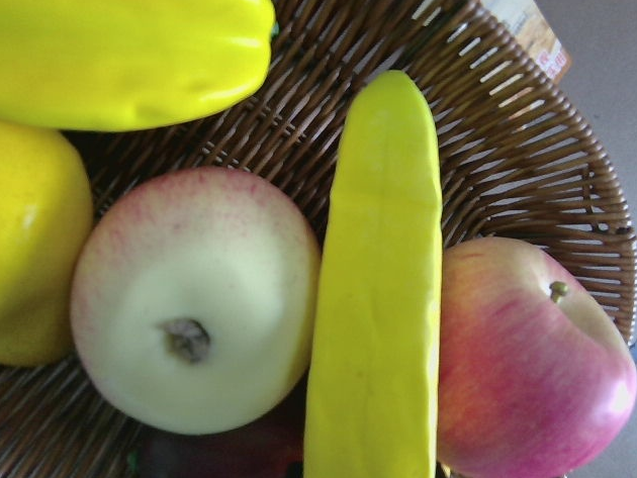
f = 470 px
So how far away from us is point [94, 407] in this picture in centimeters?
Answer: 18.4
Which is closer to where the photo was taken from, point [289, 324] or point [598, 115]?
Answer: point [289, 324]
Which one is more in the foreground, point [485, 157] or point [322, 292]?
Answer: point [322, 292]
